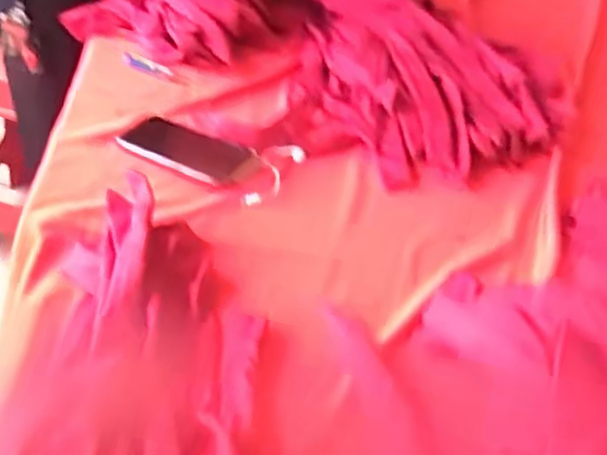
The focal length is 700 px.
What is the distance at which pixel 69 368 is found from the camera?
51.5 cm

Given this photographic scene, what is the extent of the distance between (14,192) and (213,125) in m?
1.50

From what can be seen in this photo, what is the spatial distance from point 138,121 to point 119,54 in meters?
0.22

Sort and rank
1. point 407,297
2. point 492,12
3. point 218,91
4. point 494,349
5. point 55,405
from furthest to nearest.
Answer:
point 492,12 → point 218,91 → point 407,297 → point 494,349 → point 55,405

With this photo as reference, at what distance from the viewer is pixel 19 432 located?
456 millimetres

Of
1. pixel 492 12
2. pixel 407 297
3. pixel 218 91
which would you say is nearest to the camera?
pixel 407 297

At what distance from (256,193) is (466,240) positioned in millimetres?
234

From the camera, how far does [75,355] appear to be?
1.731 ft

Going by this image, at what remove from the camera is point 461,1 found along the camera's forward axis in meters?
1.65

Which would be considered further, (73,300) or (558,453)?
(73,300)

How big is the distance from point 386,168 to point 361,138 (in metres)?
0.07

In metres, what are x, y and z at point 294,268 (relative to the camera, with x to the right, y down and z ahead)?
(-0.011, 0.044, 0.690)

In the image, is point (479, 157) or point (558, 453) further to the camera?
point (479, 157)

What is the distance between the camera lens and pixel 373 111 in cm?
94.6

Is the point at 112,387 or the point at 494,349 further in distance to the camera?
the point at 494,349

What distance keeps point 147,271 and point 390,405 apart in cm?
23.3

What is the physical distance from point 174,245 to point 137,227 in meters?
0.04

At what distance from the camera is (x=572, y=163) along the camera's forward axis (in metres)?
0.98

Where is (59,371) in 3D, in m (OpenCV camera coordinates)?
(-0.190, 0.112, 0.515)

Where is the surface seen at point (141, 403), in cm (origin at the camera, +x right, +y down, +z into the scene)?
(-11.8, 12.9, 48.3)

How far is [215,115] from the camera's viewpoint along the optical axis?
871 mm

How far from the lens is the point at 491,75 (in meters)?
1.09

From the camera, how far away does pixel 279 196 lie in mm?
796
